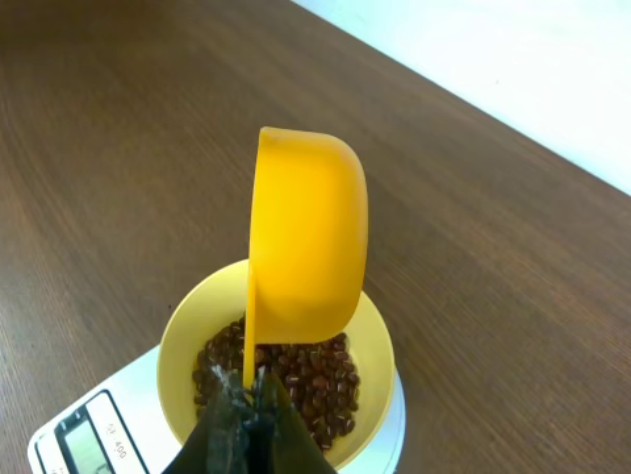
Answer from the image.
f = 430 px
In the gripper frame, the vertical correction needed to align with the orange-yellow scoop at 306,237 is 29 mm up.
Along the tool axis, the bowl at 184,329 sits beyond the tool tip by 124 mm.
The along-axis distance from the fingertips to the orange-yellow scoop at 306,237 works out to 20 mm.
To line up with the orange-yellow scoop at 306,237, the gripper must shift right.
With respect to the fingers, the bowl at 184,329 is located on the left.
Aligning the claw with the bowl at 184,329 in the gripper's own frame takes 41 mm left and 76 mm down.
